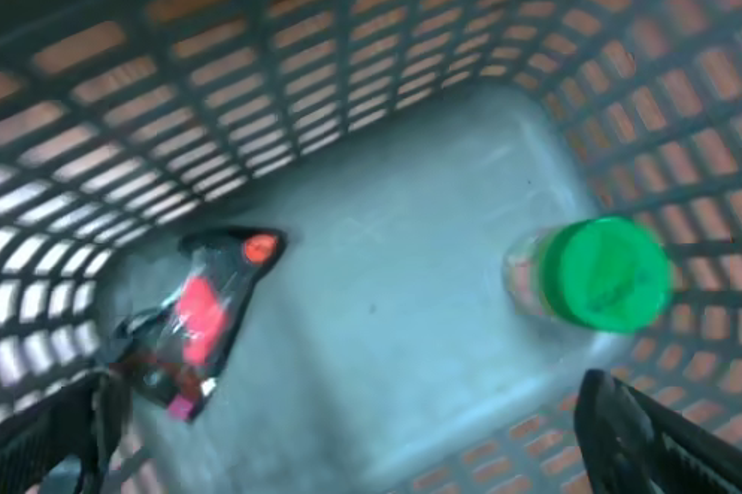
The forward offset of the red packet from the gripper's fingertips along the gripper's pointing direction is 193 millimeters.
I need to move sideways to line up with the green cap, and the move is 138 millimeters right.
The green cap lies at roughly 271 millimeters from the camera.
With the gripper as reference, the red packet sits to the left.
